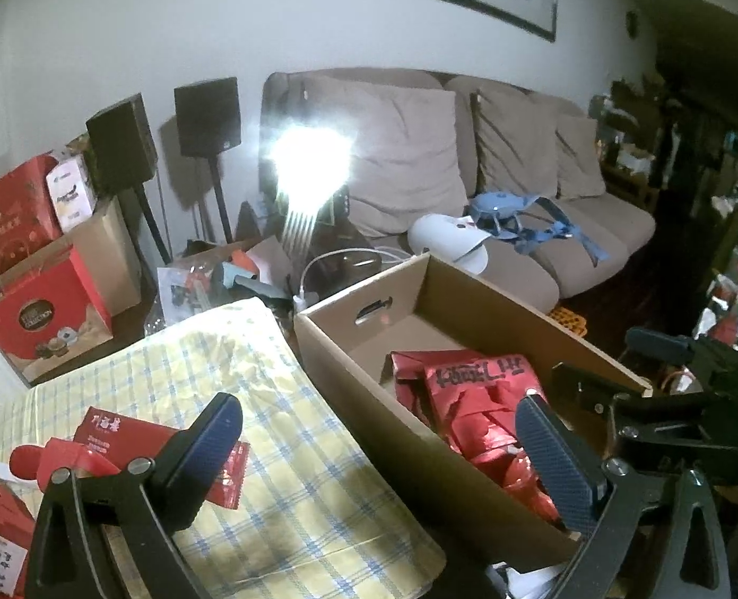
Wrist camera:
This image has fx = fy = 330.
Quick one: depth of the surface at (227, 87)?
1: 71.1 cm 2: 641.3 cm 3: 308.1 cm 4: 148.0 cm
1
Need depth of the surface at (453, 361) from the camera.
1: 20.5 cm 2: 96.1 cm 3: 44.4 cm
3
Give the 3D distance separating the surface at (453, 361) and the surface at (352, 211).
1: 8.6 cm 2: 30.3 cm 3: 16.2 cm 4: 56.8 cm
4
